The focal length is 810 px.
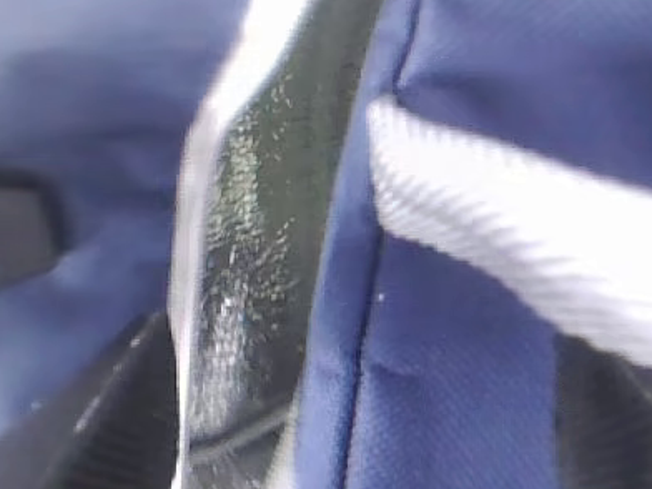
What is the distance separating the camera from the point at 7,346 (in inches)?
7.98

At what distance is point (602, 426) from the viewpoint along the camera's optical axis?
9.8cm

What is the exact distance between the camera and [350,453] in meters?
0.12

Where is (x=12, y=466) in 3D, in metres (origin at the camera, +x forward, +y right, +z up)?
(0.082, -0.030, -0.021)

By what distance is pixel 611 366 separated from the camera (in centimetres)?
9.7

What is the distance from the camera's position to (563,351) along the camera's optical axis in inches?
4.38

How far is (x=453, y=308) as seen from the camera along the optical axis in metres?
0.12

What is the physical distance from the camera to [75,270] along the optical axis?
0.683 feet

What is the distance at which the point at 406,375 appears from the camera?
12.5cm

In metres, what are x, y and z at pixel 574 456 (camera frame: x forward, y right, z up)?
(0.109, 0.033, -0.028)

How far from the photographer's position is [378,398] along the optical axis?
0.12m

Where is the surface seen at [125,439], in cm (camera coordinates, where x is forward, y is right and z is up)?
(10.0, -2.4, -2.3)
